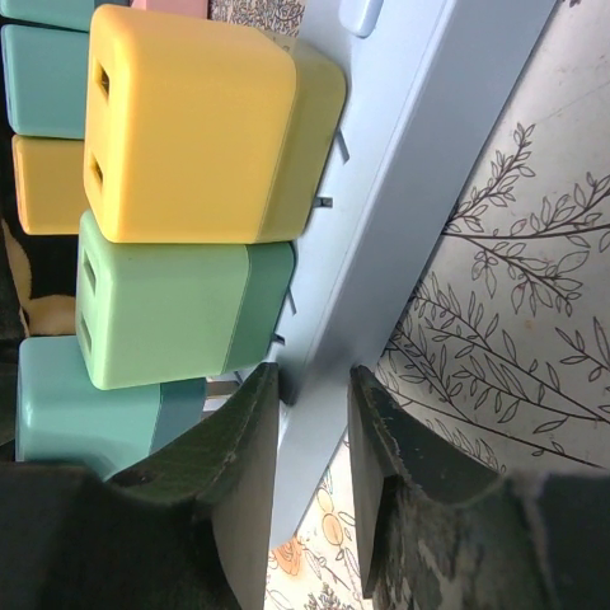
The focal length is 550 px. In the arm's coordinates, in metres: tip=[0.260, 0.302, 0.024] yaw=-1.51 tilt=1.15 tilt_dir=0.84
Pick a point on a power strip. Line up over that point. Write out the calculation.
Power strip: pixel (430, 56)
Spot straight below the gripper: (314, 378)
Offset right in the picture ≈ 0.048 m
Offset up in the picture ≈ 0.070 m
Picture right, in the arm's axes = (cos(yaw), sin(yaw)) = (cos(-1.51), sin(-1.51)) = (0.061, -0.998)
Picture up, in the arm's axes = (-sin(yaw), cos(yaw)) = (0.998, 0.061)
Move = offset right × picture right + offset up × picture up = 0.048 × (0.061, -0.998) + 0.070 × (0.998, 0.061) = (0.073, -0.044) m
Goal = tip + move = (0.260, 0.302) + (0.073, -0.044) = (0.333, 0.258) m
Distance to move = √(0.073² + (-0.044)²) = 0.085 m
Lined up before moving (within 0.02 m)? 0.085 ≥ 0.02, so no
